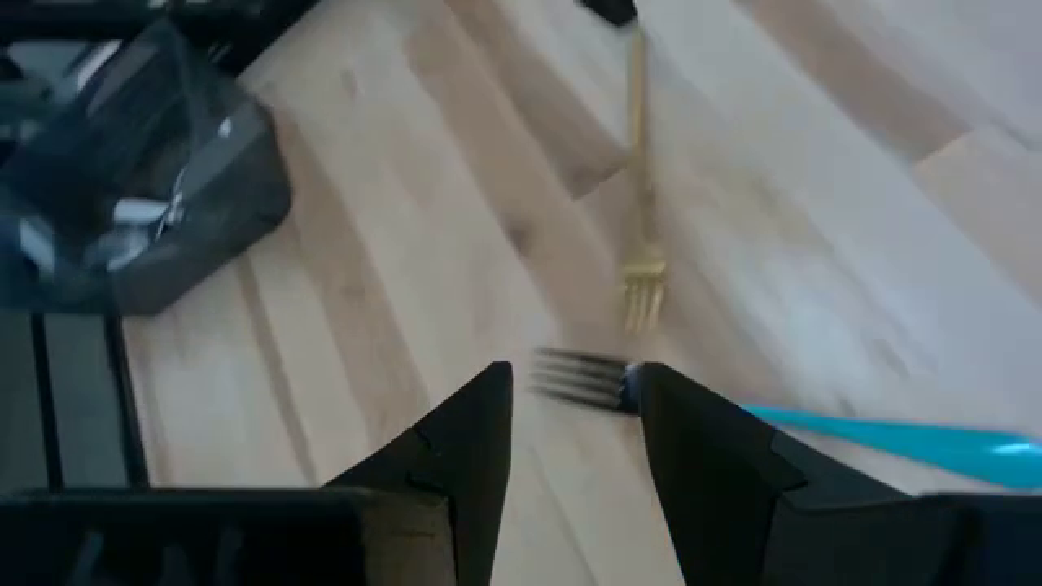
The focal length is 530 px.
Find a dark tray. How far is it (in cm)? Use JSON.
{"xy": [246, 181], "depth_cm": 35.6}
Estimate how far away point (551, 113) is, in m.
0.32
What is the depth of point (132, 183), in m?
0.46
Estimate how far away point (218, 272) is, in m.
0.40
